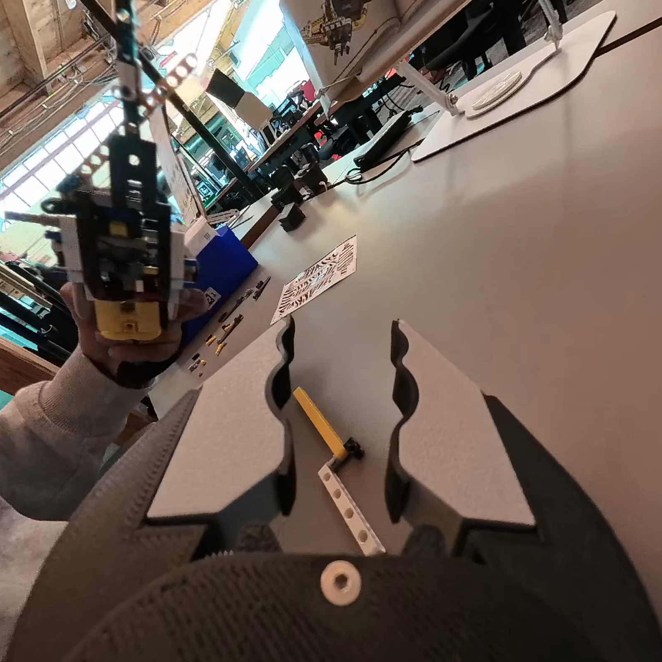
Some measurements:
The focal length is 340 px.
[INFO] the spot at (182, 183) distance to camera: 137.2 centimeters
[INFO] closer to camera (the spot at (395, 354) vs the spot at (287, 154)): The spot at (395, 354)
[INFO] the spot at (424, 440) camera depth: 7.6 centimeters
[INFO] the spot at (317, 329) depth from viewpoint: 36.7 centimeters
